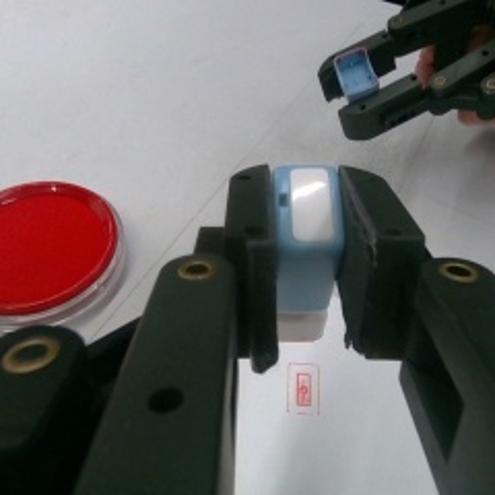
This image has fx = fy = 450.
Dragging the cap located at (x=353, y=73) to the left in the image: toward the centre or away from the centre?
toward the centre
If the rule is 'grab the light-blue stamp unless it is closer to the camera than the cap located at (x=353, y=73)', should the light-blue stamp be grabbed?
no
